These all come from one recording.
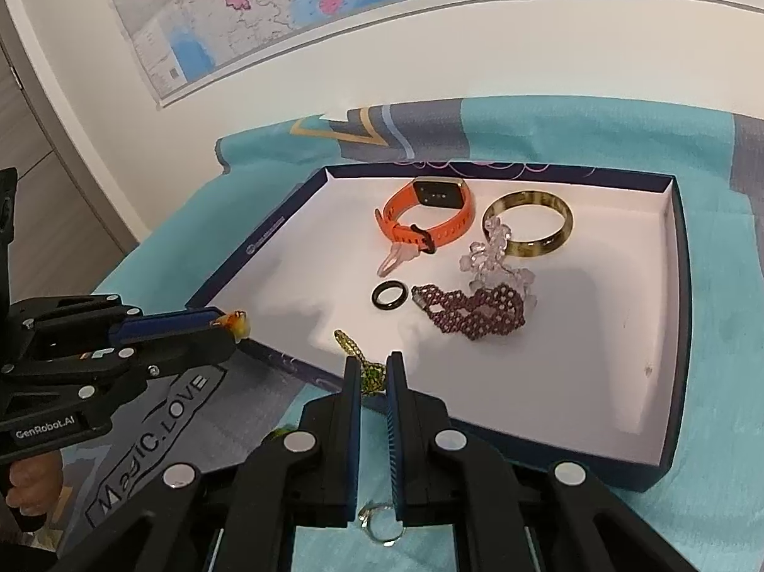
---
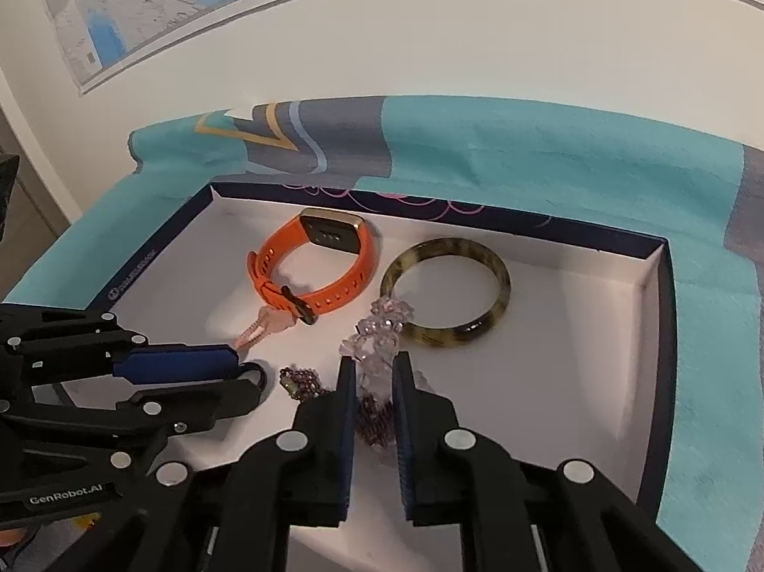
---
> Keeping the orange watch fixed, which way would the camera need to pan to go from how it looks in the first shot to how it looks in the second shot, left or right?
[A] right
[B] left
A
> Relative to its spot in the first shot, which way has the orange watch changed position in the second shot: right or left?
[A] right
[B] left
B
